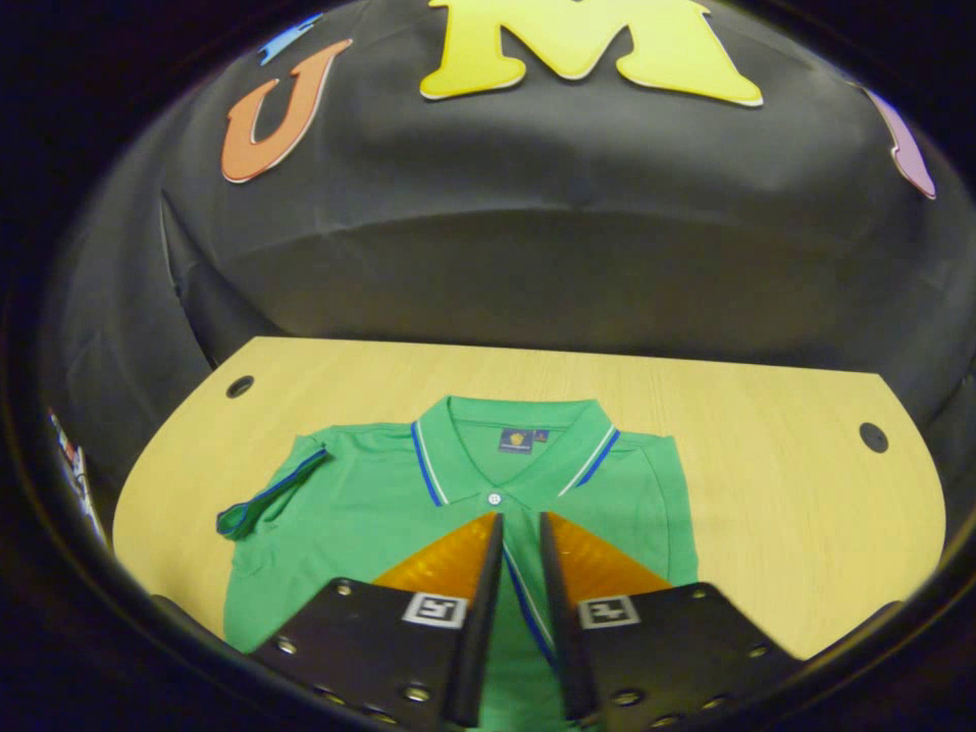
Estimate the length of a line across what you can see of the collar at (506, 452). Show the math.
True span ≈ 15.8 cm
Endpoints: (417, 450), (603, 455)
Span in pixels = √((603 − 417)² + (455 − 450)²) = 186 px
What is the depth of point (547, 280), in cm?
33.9
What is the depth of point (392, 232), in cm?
31.9
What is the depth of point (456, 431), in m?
0.284
